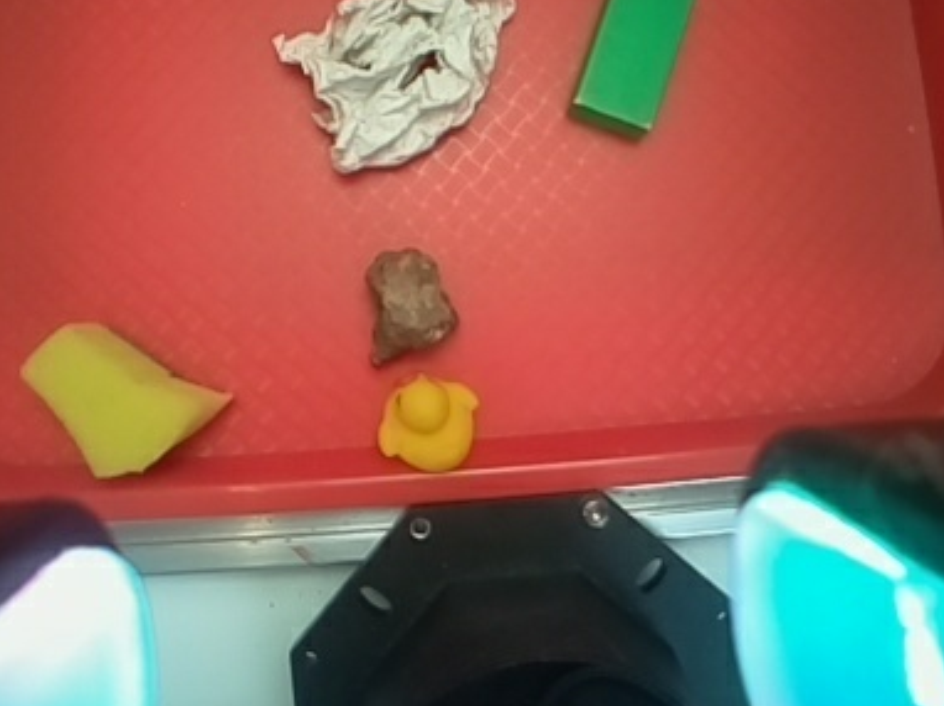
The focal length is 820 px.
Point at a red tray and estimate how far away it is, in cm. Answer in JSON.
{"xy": [885, 104], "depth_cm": 33.8}
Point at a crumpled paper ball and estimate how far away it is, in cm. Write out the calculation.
Position in the image: (401, 58)
Edge pixels: (321, 108), (513, 11)
Size in the image = sqrt((513 - 321)^2 + (108 - 11)^2) = 215 px
Physical size: about 8.8 cm
Depth = focal length * physical size / size in the image = 820 * 8.8 / 215 = 33.6 cm
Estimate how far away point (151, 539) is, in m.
0.321
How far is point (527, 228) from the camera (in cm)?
33.1
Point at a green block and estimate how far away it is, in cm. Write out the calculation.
Position in the image: (636, 43)
Edge pixels: (597, 33), (675, 59)
Size in the image = sqrt((675 - 597)^2 + (59 - 33)^2) = 82 px
Physical size: about 3.3 cm
Depth = focal length * physical size / size in the image = 820 * 3.3 / 82 = 33.0 cm
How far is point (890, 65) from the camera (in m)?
0.339
